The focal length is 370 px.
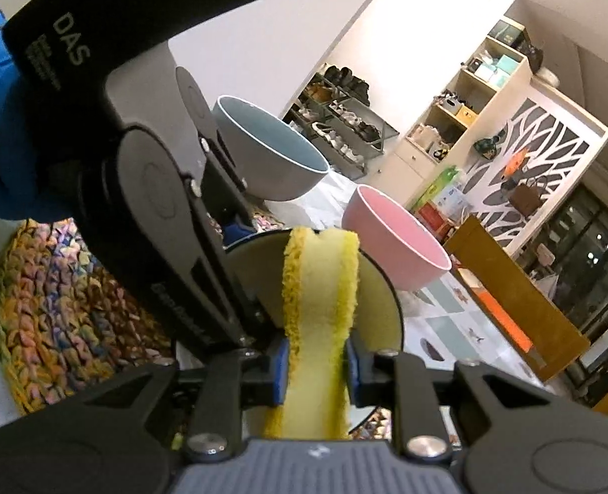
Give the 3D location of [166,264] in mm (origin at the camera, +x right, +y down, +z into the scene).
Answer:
(-38, 5, 99)

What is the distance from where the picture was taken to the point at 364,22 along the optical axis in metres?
2.929

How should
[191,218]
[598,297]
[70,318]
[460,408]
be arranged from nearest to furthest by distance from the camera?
[460,408] < [191,218] < [70,318] < [598,297]

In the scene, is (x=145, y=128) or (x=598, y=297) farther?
(x=598, y=297)

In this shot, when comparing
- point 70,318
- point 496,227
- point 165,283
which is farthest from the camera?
point 496,227

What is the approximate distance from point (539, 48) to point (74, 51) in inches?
123.98

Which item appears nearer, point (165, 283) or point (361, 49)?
point (165, 283)

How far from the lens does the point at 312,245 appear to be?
133 mm

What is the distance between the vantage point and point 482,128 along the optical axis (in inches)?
98.06

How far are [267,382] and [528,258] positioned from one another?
4.084 m

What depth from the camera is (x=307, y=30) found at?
1.551m

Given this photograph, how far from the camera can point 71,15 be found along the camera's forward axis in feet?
0.226

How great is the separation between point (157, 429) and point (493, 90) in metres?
2.906

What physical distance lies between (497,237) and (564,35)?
73.89 inches

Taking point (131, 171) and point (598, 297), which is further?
point (598, 297)

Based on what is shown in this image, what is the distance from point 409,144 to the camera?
2753 millimetres

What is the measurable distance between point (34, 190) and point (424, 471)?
14.7 cm

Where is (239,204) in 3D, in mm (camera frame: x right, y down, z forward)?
(-34, -22, 192)

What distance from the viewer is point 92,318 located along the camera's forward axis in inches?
7.17

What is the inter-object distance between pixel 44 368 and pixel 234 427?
0.454ft

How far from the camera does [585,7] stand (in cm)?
162.4

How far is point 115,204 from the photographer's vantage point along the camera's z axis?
0.284 feet

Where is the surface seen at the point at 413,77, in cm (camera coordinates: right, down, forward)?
(87.8, -137.1, 271.6)
